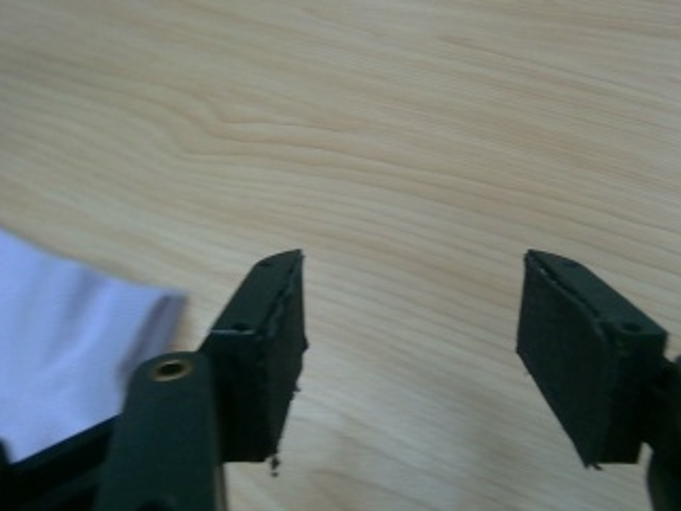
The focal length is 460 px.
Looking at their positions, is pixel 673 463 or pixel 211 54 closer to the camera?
pixel 673 463

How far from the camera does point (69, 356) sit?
154 mm

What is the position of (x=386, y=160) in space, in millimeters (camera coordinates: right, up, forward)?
(20, 40, 197)

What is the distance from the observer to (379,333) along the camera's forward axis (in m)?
0.149

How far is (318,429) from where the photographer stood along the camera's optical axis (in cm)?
13.3

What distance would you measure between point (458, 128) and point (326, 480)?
0.151 m

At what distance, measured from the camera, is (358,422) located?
0.436 feet

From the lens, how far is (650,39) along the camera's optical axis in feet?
0.745

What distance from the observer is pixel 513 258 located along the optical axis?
15.9 centimetres

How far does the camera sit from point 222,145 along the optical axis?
21.6 cm

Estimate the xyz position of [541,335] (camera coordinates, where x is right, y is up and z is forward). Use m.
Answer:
(0.040, -0.016, 0.088)

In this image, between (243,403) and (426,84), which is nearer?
(243,403)

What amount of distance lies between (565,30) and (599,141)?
0.091 m

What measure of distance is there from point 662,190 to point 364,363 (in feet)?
0.434

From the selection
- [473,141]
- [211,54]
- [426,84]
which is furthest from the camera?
[211,54]

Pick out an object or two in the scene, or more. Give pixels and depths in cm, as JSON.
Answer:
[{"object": "sock", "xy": [20, 328], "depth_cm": 16.4}]

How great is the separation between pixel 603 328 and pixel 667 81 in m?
0.201

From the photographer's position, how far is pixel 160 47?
0.277 metres
